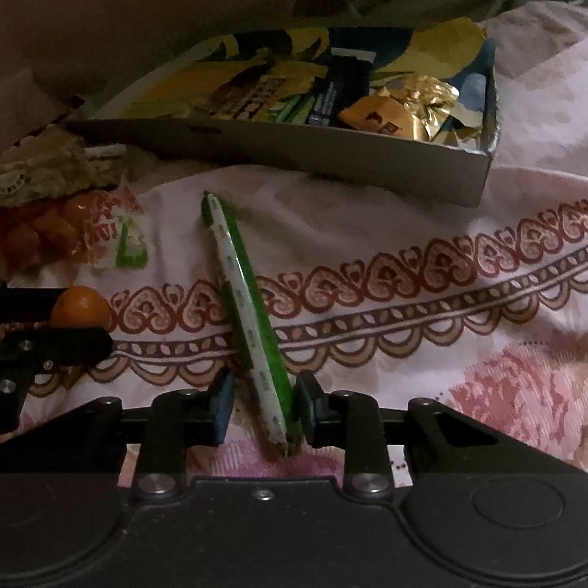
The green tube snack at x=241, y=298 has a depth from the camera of 16.7 cm.
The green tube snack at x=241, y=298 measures 1.7 cm across.
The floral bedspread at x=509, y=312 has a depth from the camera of 16.3 cm.
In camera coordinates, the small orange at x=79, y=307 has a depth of 16.1 cm.
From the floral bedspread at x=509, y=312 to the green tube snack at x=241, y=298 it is 14.3 cm.
